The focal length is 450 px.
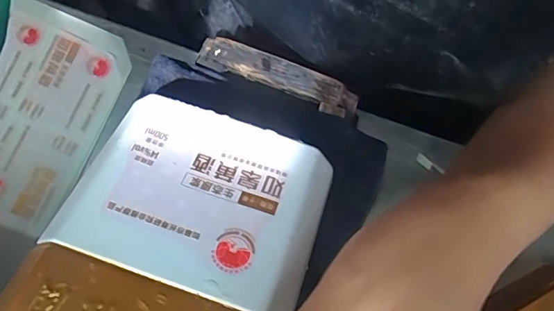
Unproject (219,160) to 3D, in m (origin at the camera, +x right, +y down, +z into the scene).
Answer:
(-0.028, 0.003, 0.220)

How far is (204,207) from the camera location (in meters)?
0.20

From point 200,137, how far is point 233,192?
35 millimetres

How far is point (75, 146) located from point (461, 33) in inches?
12.11

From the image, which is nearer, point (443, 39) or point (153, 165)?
point (153, 165)

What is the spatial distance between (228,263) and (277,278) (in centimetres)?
2.1

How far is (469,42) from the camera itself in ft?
0.76

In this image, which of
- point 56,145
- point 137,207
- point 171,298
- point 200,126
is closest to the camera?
point 171,298

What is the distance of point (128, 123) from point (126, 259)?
7.2 centimetres

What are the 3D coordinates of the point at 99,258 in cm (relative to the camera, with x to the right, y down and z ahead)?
(-7.2, 4.2, 18.3)

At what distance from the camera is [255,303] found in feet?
0.59

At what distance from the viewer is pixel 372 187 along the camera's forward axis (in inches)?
11.23

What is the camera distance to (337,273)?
0.16 metres

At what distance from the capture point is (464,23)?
225 mm

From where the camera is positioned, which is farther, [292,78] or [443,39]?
[292,78]

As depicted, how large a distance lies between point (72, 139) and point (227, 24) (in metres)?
0.17

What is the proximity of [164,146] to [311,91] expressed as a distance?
114 mm

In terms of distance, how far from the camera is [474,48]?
23.3 centimetres

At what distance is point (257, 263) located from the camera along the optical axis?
0.19 meters

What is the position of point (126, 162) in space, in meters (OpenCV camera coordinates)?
(-0.070, 0.003, 0.210)

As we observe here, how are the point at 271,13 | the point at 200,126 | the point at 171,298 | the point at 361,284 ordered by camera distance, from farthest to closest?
the point at 271,13
the point at 200,126
the point at 171,298
the point at 361,284

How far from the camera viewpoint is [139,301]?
17.5cm

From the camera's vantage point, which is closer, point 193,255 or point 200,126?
point 193,255
